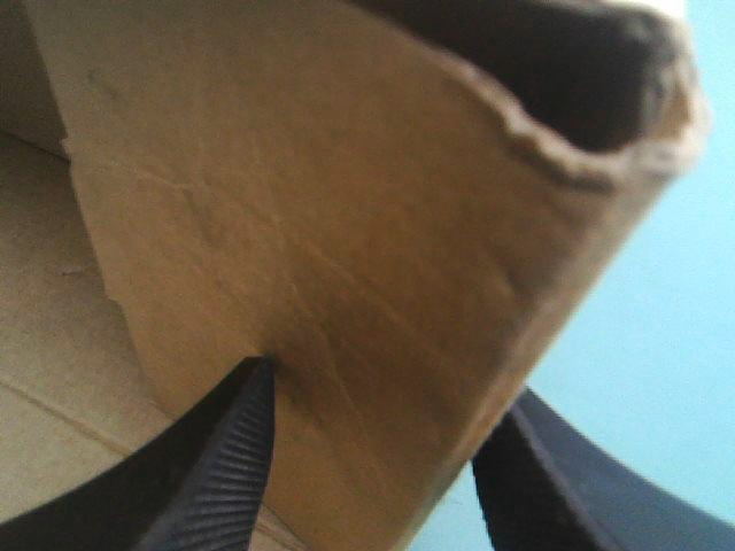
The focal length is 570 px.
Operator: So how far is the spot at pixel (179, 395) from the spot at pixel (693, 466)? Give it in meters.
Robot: 0.196 m
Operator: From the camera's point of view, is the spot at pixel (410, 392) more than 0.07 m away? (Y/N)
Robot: Y
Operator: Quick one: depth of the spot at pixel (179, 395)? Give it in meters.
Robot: 0.192 m
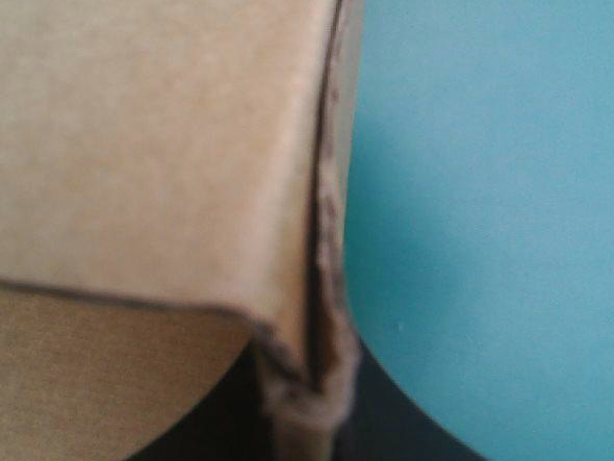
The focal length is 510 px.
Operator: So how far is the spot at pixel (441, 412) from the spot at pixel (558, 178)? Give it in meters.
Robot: 0.125 m
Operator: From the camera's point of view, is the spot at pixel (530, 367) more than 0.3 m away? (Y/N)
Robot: N
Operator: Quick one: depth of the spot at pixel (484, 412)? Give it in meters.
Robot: 0.253 m
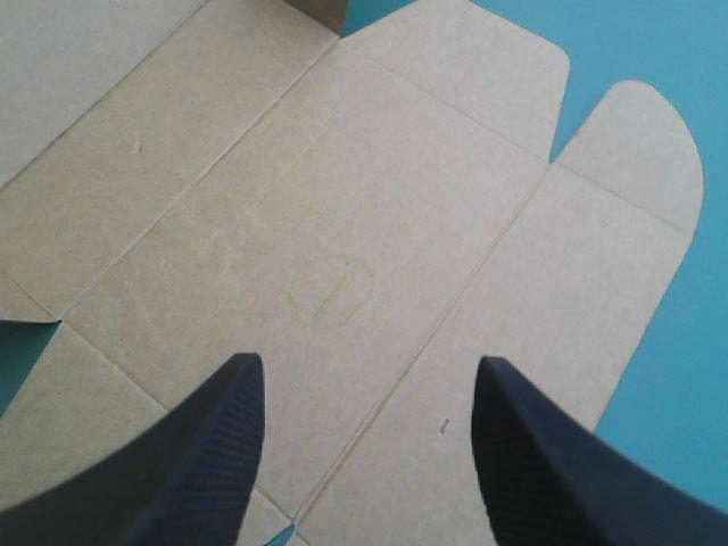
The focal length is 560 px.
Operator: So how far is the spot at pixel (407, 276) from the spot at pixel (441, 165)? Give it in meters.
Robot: 0.090 m
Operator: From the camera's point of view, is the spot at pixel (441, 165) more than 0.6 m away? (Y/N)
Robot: N
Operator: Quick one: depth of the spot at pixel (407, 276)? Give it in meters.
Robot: 0.352 m
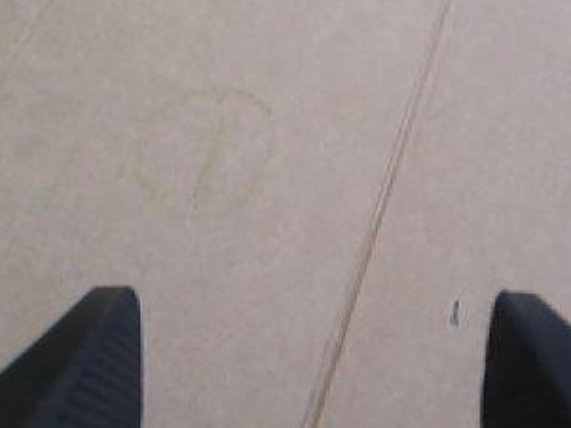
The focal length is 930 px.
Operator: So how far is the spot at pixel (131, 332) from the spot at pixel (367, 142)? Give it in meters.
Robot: 0.234 m
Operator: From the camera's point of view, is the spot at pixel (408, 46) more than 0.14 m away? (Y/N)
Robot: Y
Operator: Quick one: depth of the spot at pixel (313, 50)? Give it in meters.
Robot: 0.357 m
